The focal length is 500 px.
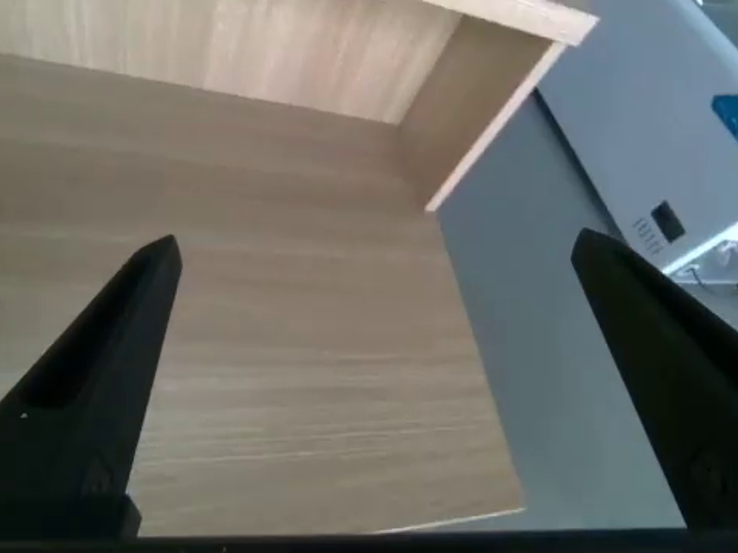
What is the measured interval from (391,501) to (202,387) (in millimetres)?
187

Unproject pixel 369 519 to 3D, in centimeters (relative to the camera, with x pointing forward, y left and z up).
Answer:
(41.4, -0.1, -20.1)

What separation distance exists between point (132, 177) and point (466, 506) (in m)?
0.449

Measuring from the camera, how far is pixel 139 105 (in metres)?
0.530

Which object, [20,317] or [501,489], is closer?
[20,317]

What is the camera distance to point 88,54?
1.642 ft

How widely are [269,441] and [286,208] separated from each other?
10.33 inches

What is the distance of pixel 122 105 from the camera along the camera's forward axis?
0.521 meters

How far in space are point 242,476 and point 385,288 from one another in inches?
10.03

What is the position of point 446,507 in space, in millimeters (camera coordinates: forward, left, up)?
(447, -68, -204)

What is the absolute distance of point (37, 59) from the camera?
49.3 cm

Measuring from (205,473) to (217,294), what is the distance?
6.43 inches

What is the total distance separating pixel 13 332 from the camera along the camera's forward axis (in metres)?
0.372

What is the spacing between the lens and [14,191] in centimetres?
43.2

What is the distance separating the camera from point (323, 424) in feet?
1.451

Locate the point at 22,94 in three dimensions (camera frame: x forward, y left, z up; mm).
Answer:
(474, 343, 181)

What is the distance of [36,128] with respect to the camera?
0.467 meters

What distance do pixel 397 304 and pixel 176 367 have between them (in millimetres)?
245

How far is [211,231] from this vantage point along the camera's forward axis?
0.503m

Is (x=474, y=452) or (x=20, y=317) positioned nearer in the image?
(x=20, y=317)
